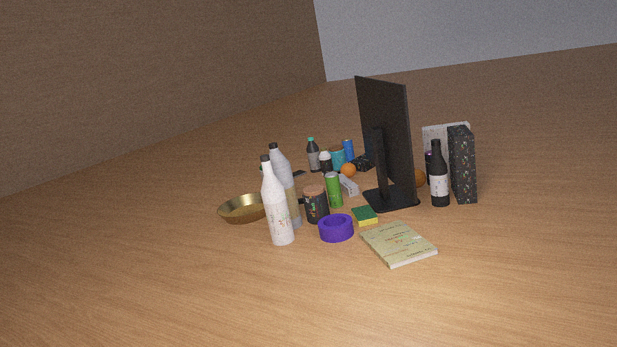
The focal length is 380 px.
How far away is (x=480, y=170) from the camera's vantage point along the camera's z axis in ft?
5.020

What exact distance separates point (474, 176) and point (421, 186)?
0.251 meters

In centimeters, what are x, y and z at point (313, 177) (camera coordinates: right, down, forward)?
(2.5, 2.2, 182.6)

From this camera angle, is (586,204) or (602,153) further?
(602,153)

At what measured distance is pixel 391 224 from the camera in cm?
120.2

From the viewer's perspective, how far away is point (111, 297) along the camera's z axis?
44.71 inches

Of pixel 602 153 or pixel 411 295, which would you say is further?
pixel 602 153

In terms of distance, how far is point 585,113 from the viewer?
1999mm

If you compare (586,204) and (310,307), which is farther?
(586,204)

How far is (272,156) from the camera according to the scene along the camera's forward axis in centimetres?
127.1

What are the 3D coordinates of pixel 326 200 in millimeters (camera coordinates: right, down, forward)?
(62, 93, 1328)

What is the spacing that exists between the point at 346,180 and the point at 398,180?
36.8 centimetres

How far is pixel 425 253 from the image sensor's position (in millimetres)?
1019

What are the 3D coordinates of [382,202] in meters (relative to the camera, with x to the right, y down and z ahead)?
(0.273, 0.105, 1.394)

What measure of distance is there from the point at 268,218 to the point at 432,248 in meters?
0.511

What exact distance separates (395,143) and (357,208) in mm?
279

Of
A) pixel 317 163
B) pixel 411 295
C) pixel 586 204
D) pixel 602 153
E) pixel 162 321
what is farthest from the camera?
pixel 317 163

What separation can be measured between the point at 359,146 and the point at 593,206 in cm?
123.7

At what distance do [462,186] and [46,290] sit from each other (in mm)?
1421

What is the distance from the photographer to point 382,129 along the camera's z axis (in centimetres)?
131.6

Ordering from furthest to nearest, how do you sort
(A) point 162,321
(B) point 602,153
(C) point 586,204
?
(B) point 602,153 → (C) point 586,204 → (A) point 162,321

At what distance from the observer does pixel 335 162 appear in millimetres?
1839

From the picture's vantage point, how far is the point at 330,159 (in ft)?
5.921
